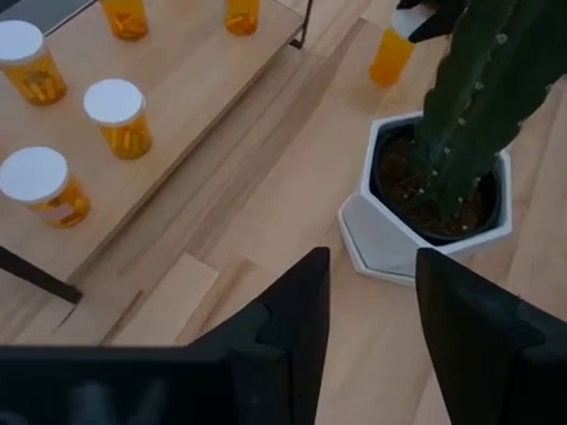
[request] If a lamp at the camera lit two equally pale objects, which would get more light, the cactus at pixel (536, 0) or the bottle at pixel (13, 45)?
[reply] The cactus
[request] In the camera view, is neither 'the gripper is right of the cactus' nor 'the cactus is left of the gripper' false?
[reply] No
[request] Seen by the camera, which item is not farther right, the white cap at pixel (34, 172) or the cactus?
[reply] The white cap
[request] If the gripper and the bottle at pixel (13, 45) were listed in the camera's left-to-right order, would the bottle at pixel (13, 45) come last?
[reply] No
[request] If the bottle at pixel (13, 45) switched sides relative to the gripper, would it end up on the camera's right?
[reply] Yes
